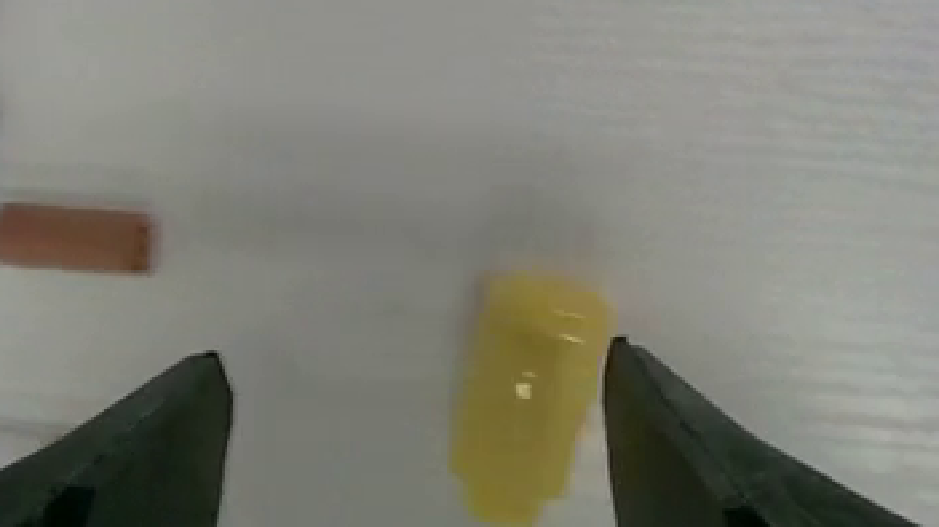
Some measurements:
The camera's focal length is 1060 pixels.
- To pick up the yellow eraser, how wide is it across? A rough figure will do.
- I'd estimate 2 cm.
- Report the depth value at the yellow eraser. A rough figure will do.
- 20 cm.
- Length of the yellow eraser (longest side)? A rough figure will do.
- Approximately 5 cm.
